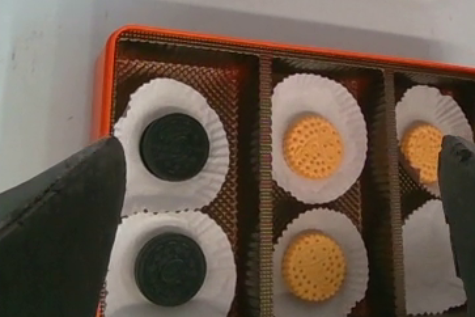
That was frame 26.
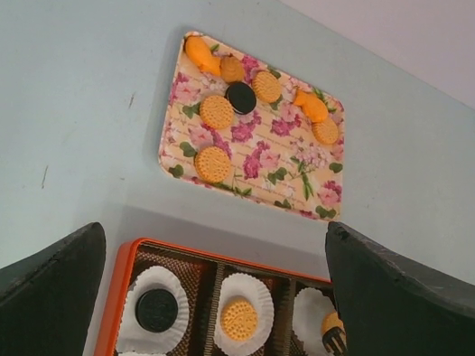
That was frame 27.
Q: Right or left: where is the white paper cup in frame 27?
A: Left
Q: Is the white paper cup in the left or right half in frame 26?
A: Left
